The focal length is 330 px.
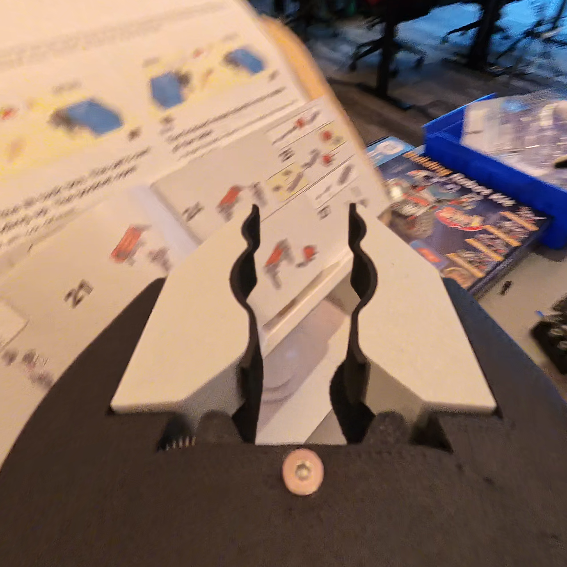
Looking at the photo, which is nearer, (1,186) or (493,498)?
(493,498)

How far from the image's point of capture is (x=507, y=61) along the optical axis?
256.3 centimetres

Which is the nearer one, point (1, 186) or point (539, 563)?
point (539, 563)

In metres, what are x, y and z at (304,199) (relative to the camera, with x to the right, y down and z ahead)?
(0.019, -0.074, 0.271)

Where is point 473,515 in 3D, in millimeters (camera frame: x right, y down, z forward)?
(26, 31, 48)

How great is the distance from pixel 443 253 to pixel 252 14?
0.34 meters

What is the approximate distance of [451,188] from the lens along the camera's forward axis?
495 millimetres

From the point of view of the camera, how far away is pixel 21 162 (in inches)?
7.47

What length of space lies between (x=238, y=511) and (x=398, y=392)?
34 millimetres

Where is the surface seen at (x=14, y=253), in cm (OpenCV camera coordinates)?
(-13.1, -1.7, 17.2)

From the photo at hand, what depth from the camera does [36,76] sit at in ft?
0.65

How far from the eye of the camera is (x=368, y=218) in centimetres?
11.7

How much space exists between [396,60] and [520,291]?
322.7 cm

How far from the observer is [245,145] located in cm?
25.0

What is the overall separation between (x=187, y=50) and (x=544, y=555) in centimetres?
30.7

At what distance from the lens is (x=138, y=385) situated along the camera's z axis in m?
0.07

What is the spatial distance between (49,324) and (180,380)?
0.479 feet

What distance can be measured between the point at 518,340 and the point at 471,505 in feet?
1.47

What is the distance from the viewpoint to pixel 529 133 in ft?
1.55

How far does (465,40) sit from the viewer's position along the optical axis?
293.2 cm
